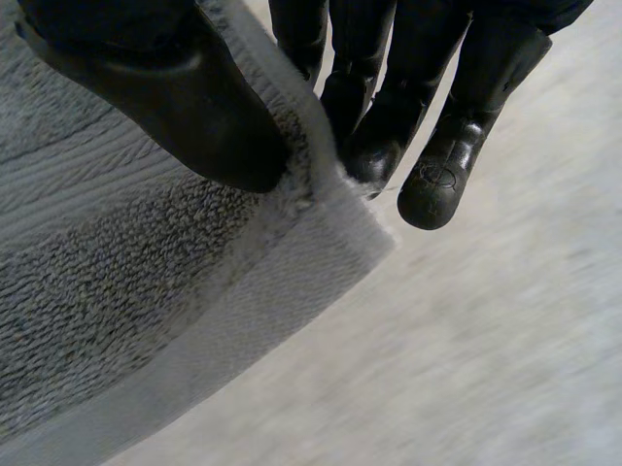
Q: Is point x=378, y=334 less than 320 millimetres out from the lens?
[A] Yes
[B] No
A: [B]
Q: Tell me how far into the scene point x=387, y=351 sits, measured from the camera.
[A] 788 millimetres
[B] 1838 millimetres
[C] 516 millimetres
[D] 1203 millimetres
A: [C]
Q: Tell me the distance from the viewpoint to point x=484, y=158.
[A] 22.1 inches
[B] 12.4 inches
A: [A]
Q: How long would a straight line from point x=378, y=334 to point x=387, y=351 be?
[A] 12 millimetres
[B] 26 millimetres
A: [B]
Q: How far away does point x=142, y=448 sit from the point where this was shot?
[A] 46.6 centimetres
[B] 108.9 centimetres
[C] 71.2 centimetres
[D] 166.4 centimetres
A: [A]
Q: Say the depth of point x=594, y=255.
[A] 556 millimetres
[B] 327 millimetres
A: [A]
